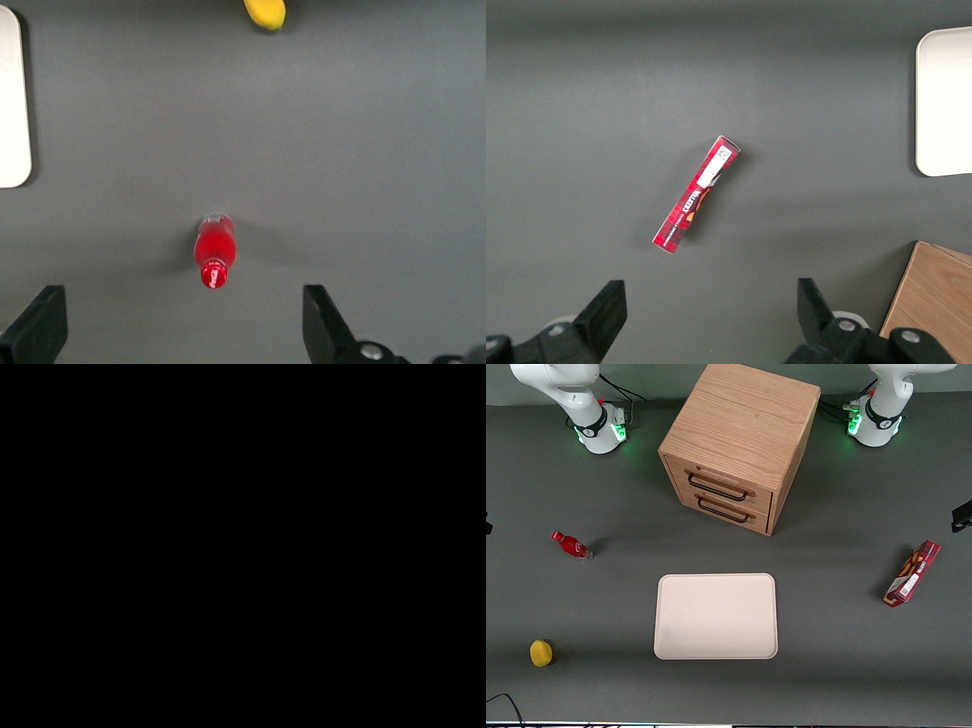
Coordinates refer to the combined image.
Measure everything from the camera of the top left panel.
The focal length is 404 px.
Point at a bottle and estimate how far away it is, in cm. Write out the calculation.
Location: (215, 250)
Opposite edges: (195, 250), (236, 250)
Size in the image = 236 - 195 = 41 px
Actual size ~ 5.4 cm
Depth = focal length * actual size / size in the image = 404 * 5.4 / 41 = 53.2 cm
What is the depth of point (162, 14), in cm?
58.0
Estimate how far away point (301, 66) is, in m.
0.583
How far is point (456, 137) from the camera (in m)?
0.588
